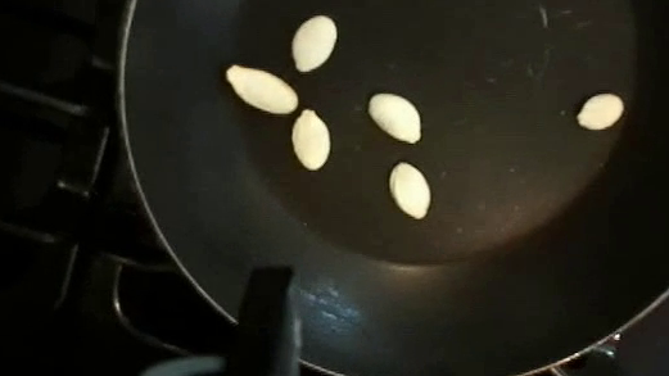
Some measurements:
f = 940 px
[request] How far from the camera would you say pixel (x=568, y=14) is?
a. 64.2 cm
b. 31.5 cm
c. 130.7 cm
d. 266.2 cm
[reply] b
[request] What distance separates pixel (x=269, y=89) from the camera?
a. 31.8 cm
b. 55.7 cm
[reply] a
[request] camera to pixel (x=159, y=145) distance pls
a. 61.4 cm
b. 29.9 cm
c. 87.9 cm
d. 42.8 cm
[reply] b
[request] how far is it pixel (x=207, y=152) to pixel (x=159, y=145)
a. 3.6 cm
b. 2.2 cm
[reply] b
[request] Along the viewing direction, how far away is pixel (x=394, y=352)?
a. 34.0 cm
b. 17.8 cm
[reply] a
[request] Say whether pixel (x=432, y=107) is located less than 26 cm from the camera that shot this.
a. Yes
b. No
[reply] b
